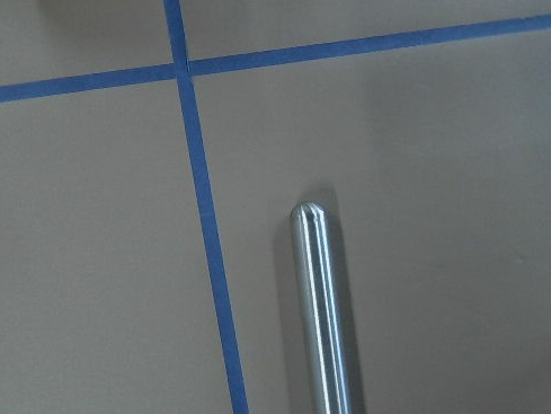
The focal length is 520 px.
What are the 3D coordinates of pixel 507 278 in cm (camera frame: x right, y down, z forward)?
(16.0, 4.9, 35.7)

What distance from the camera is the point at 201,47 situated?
0.34 meters

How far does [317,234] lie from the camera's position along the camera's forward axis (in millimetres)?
332

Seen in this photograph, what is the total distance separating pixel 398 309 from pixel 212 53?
0.21m

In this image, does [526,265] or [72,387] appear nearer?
[72,387]

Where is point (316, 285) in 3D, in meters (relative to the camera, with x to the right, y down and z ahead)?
(0.026, 0.050, 0.330)

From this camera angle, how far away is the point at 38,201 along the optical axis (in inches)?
12.87

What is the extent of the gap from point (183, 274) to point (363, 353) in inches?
5.12

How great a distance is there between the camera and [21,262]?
1.068 ft

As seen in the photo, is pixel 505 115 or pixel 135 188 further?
pixel 505 115

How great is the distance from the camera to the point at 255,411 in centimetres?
33.9

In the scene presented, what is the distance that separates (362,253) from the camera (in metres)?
0.35

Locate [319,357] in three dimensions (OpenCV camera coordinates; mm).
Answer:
(28, 95, 331)

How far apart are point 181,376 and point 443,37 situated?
282 mm

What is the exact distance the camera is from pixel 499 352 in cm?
35.6

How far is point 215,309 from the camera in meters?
0.34

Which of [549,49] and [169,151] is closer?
[169,151]

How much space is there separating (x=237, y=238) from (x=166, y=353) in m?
0.09

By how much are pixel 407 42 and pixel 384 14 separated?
0.02 m

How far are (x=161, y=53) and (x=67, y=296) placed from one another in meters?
0.16

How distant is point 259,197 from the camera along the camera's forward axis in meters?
0.34
